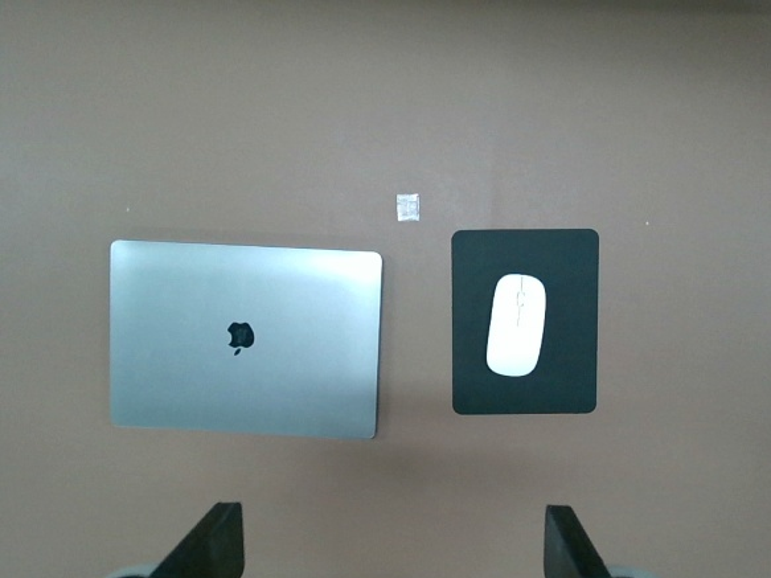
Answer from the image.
Input: Camera view: the mouse left or right of the gripper?
Output: right
Input: Is the mouse still farther away than 31 in along the line the tool tip is pointing?
Output: no
Input: Forward distance along the approach axis, fingertips to the small white tag? Round it.
Output: about 16 in
Input: Please report the up or down distance, in the wrist camera image, between the gripper's pointing line and the small white tag. Round it.
Output: up by 6 in
